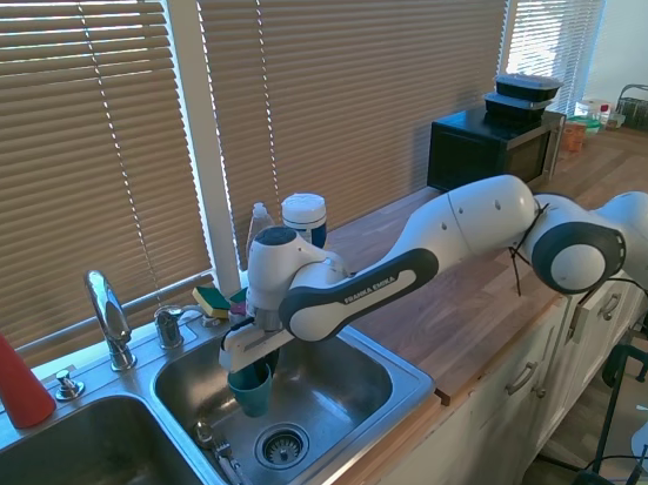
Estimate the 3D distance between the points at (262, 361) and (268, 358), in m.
0.015
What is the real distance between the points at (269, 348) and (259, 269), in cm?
19.2
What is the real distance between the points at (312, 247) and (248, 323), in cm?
18.0
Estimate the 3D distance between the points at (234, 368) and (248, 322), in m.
0.087
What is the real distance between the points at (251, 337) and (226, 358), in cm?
5.7
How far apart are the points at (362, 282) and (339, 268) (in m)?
0.114
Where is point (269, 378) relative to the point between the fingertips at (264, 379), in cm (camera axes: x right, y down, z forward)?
1.3, -0.4, -0.7
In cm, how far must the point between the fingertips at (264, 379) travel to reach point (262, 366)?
5.9
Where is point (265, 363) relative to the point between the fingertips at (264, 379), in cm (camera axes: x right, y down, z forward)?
1.0, -4.4, -4.5
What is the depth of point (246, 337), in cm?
83.3
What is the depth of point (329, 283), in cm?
75.4
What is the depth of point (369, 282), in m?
0.693
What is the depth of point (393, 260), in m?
0.688
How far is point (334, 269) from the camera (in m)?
0.792
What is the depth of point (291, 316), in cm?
71.8
